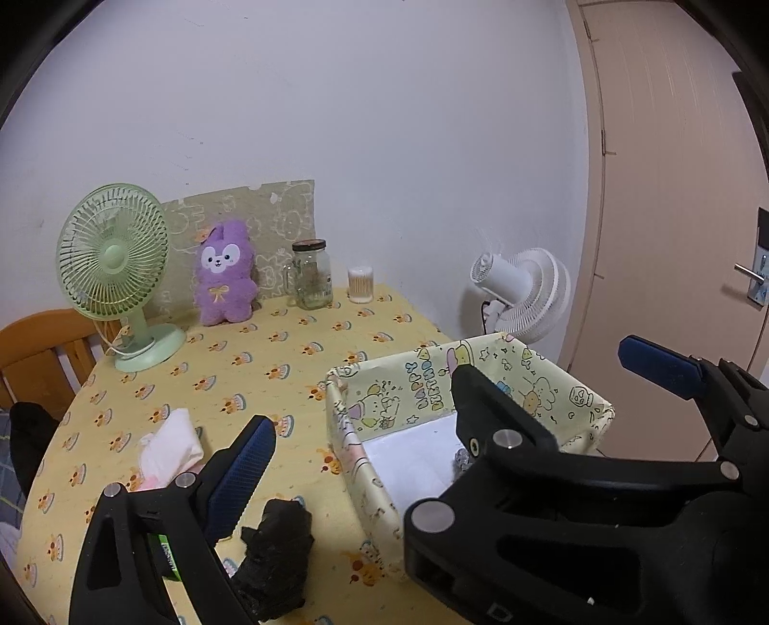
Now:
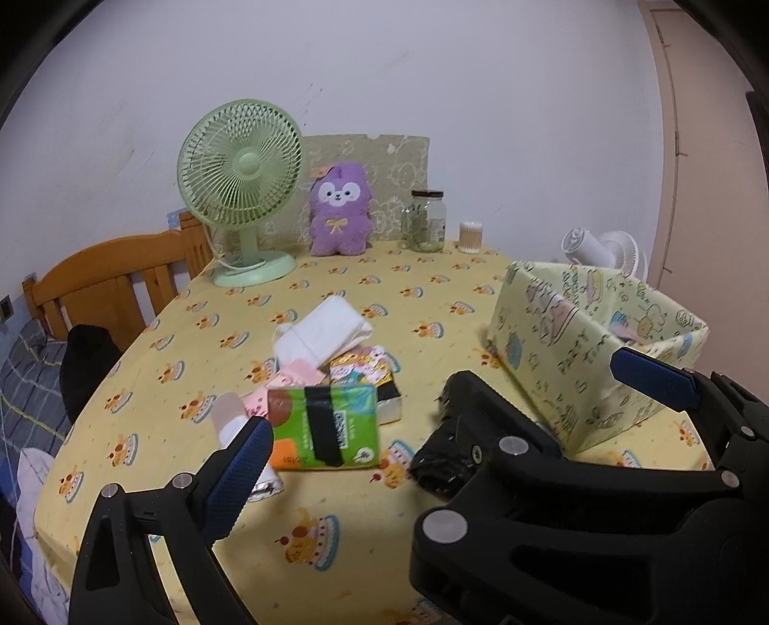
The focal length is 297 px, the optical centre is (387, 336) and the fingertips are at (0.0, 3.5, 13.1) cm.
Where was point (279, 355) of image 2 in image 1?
[143, 469]
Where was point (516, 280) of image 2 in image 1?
[329, 396]
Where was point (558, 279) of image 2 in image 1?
[400, 373]
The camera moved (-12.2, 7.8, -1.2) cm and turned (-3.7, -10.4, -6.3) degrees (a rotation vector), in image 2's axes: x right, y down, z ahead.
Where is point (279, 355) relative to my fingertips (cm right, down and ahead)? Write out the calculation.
Same point in image 1: (143, 469)
Lens distortion: too large to triangulate
Depth: about 26.7 cm
Right of the camera: about -10.2 cm
Down from the camera: about 1.7 cm
From the fingertips = (right, down, depth) - fingertips = (-10.2, 1.7, 26.7) - (0.0, 3.5, 13.1) = (-10.2, -1.8, 13.6) cm
Is that point where the fingertips would close? no
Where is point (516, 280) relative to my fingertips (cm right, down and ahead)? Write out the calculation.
Same point in image 1: (329, 396)
Lens distortion: too large to triangulate
Depth: about 24.0 cm
Right of the camera: about 11.4 cm
Down from the camera: about -5.0 cm
From the fingertips = (right, down, depth) - fingertips = (11.4, -5.0, 24.0) - (0.0, 3.5, 13.1) = (11.4, -8.5, 10.9) cm
Is that point where the fingertips would close? no
